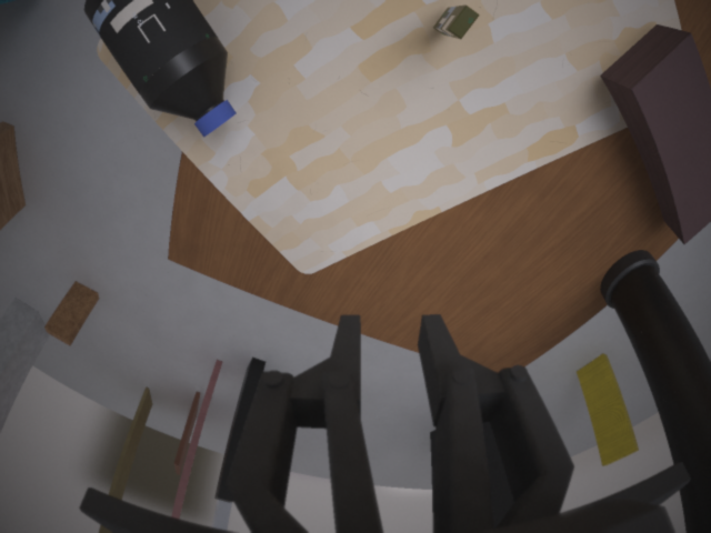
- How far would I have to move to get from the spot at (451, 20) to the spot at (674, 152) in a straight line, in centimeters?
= 22.2
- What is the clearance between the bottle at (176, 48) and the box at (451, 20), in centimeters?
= 14.2
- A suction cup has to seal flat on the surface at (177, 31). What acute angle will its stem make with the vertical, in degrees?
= 50
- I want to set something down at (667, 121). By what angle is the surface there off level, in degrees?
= 0
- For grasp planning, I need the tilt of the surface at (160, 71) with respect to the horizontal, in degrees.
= 11
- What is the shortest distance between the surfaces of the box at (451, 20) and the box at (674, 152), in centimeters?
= 13.0
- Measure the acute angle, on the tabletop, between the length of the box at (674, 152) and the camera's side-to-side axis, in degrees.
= 38
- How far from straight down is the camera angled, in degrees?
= 43
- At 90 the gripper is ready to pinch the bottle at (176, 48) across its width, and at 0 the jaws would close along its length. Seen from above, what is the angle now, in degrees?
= 63
